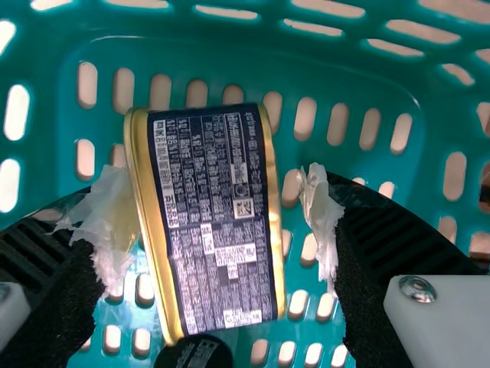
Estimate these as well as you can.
Please compute the straight-line distance between the round black cap located at <195, 353> and the can located at <217, 246>. In cm, please. Roughly is fine. Number only.

8

Could you tell me the width of the can located at <217, 246> (cm)? Roughly is fine. Number only.

5

Looking at this picture, how long is the can located at <217, 246> (cm)? Roughly is fine. Number only.

8

Which has the larger distance to the camera, the can located at <217, 246> or the round black cap located at <195, 353>?

round black cap

